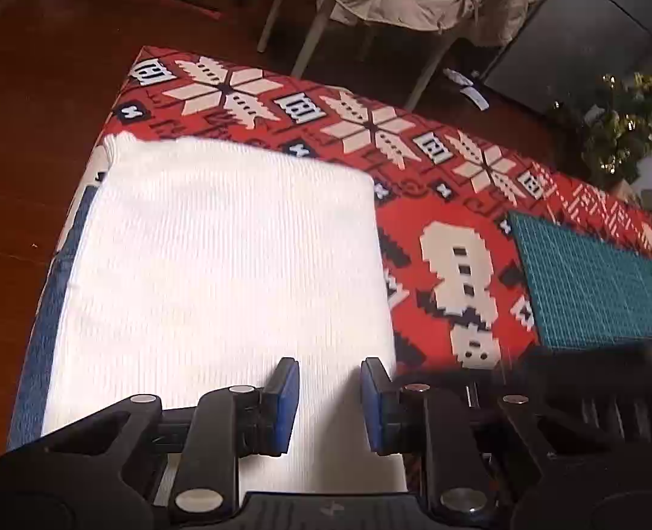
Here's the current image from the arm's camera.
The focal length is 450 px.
Seen from the camera, the green cutting mat @ <585, 281> lies at a depth of 39.2 centimetres.
The camera is separated from the red patterned cloth @ <462, 182> by 39.5 centimetres.
The depth of the surface at <291, 249> is 19.6 centimetres.
The surface at <347, 80> sits 130.7 centimetres from the camera.
